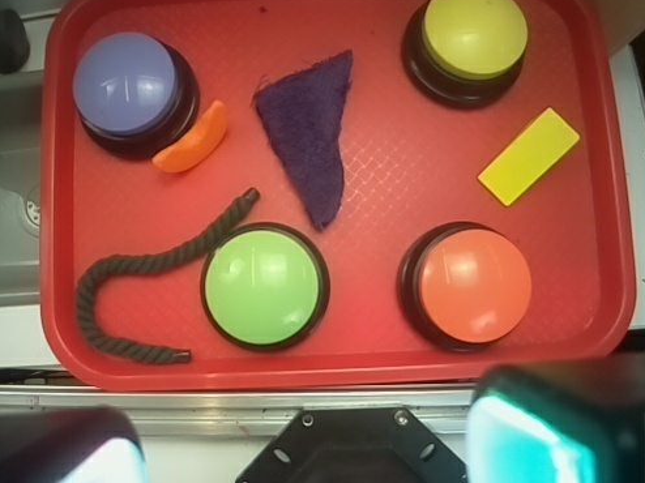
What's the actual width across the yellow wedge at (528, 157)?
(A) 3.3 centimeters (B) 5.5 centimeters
(A)
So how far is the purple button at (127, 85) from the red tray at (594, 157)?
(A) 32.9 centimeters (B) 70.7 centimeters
(A)
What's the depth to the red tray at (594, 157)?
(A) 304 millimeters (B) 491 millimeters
(A)
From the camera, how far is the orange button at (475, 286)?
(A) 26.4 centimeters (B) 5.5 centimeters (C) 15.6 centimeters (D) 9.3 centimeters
(A)
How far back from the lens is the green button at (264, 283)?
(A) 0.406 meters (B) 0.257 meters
(B)
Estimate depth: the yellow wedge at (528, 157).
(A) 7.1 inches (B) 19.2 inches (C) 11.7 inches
(C)
